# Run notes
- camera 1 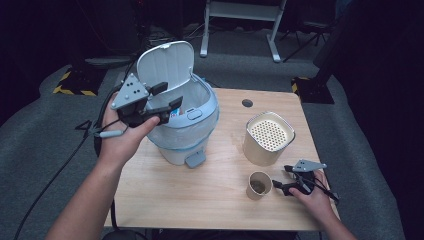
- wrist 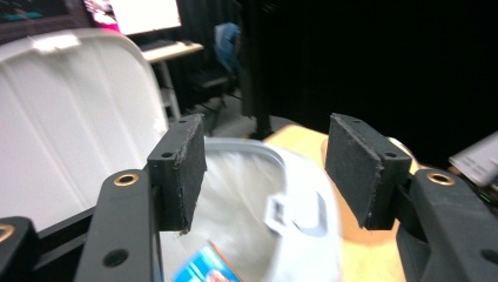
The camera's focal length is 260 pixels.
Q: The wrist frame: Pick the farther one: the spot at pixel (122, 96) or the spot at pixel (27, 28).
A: spot at pixel (27, 28)
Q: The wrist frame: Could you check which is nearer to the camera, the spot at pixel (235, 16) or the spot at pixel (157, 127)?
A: spot at pixel (157, 127)
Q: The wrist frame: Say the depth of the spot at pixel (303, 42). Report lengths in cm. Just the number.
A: 142.0
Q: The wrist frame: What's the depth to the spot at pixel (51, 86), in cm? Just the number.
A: 15.0
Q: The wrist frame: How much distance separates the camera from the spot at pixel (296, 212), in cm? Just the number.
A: 17.4
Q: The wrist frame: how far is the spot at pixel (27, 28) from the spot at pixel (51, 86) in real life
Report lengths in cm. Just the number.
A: 183.4
